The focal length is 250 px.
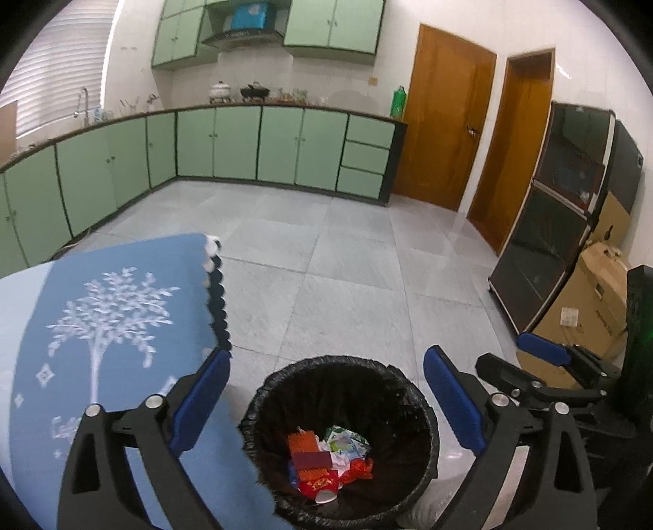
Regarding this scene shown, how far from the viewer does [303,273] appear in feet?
3.821

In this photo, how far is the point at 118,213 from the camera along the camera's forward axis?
1.431 metres

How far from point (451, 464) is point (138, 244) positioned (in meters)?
0.936

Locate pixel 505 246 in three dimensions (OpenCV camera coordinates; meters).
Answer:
(1.008, -0.173, 1.136)

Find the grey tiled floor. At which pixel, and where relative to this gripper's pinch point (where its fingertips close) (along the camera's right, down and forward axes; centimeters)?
(347,265), offset (10.8, -9.5, 113.9)

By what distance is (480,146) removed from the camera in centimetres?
197.3

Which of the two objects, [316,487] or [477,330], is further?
[477,330]

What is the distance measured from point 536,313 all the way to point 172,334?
4.188ft

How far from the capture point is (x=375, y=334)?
92.4 cm

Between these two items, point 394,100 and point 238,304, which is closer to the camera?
point 238,304

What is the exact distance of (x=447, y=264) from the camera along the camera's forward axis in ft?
4.744

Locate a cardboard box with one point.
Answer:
(592, 310)

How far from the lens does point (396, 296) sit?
1.122m

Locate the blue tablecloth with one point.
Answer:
(102, 326)

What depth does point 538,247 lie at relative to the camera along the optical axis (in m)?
0.877

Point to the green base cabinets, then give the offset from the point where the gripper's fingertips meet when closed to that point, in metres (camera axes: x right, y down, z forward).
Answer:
(265, 143), offset (-0.508, -1.165, 1.712)

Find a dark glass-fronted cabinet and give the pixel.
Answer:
(547, 212)

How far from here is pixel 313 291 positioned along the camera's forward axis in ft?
3.540

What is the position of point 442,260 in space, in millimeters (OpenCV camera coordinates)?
(739, -110, 1474)

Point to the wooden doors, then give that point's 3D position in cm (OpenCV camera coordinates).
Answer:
(445, 118), at (118.6, -158.2, 191.0)

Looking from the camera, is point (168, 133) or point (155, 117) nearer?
point (155, 117)

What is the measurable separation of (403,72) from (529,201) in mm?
1766

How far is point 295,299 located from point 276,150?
146.4 cm
